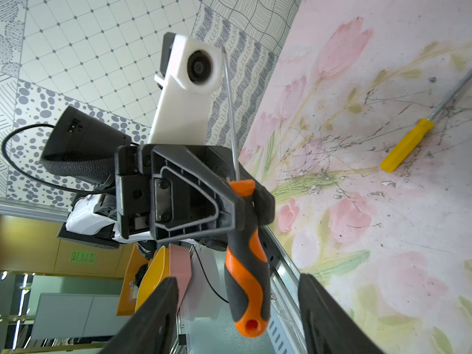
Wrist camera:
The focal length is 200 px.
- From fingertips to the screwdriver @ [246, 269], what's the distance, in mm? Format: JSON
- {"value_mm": 15}
